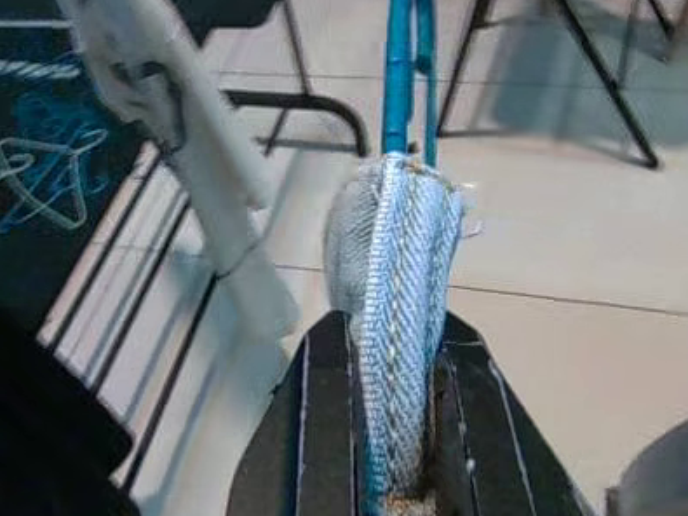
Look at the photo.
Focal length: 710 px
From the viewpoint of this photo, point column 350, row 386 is 0.080 metres away.
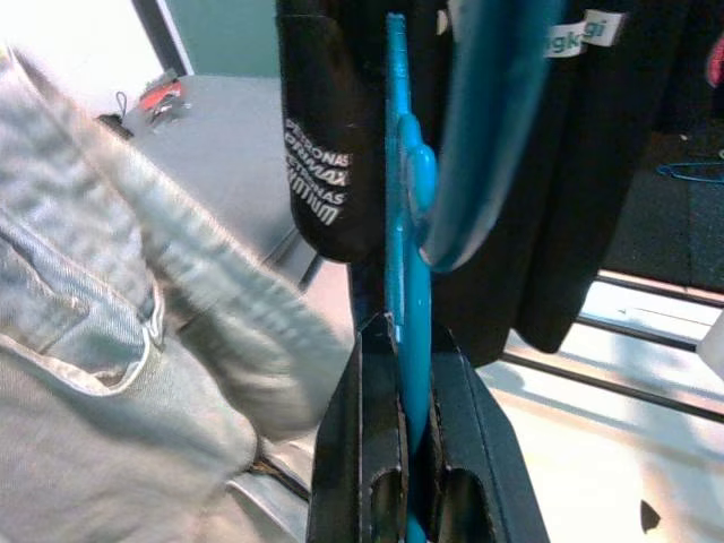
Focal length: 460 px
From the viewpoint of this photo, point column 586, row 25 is 0.364 metres away.
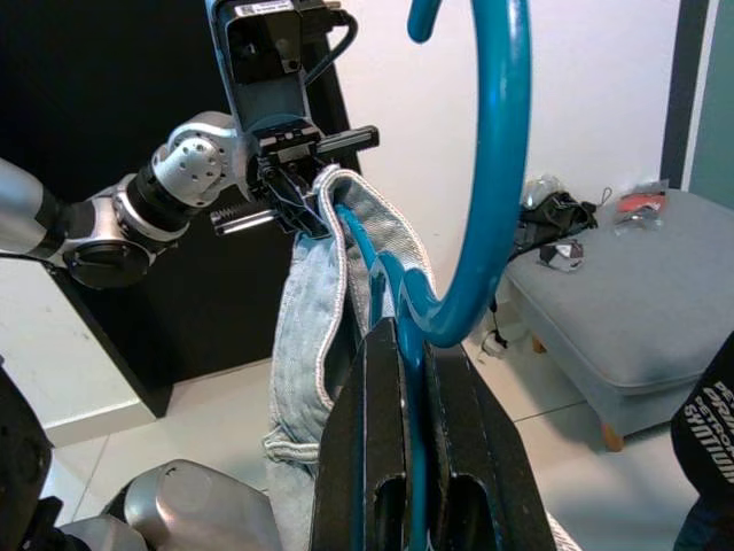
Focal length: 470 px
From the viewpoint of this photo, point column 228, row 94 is 0.283 metres away.
